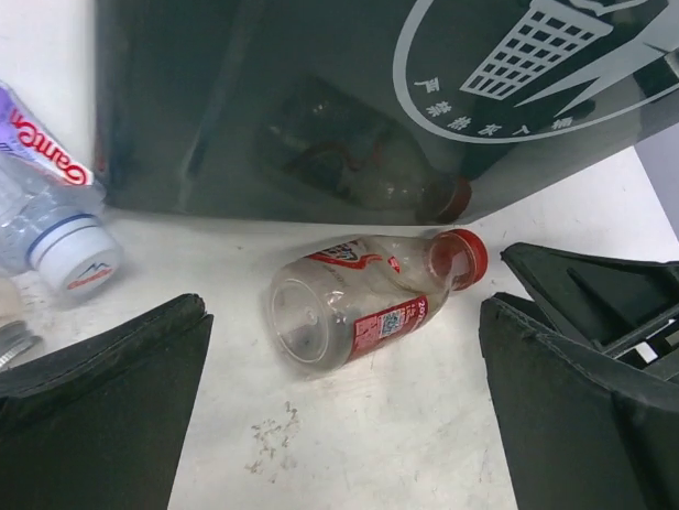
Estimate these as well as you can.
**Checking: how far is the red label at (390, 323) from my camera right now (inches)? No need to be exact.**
9 inches.

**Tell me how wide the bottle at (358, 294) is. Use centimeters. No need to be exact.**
6 centimeters.

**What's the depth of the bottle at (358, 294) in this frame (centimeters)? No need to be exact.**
23 centimeters.

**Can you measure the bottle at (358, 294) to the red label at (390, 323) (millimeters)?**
23 millimeters.

